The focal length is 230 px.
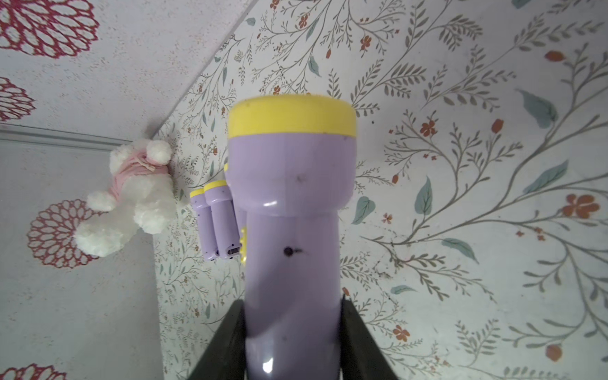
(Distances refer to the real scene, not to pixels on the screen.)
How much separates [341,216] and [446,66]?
0.17 m

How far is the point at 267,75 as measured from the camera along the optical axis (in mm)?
353

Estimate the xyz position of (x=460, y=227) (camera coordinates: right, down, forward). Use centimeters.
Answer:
(13.1, 2.9, 20.3)

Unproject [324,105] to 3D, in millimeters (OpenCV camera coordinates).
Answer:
(7, -26, 77)

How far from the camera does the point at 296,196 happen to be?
75 millimetres

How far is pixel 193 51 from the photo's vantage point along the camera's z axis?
47.7cm

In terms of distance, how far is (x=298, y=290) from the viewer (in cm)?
7.7

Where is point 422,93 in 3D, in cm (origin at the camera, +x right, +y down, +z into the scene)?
(10.9, -8.4, 22.0)

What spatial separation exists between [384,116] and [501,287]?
165 millimetres

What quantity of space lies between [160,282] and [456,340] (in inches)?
26.83

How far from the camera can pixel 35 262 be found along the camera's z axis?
20.71 inches

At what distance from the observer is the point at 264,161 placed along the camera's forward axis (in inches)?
2.95

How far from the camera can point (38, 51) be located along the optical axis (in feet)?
1.27

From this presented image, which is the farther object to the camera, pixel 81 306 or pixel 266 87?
pixel 81 306

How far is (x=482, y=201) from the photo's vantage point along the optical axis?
19.4cm

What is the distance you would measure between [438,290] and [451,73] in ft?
0.58

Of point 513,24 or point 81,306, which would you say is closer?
point 513,24

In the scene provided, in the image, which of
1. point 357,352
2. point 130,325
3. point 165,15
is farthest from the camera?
point 130,325

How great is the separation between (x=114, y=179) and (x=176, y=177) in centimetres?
14.5

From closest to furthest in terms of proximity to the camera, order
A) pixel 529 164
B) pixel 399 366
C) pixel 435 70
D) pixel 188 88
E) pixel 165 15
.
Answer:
pixel 529 164
pixel 435 70
pixel 399 366
pixel 165 15
pixel 188 88

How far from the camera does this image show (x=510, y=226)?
7.26 inches

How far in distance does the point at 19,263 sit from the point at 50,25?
50.0 centimetres

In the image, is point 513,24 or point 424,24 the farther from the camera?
point 424,24
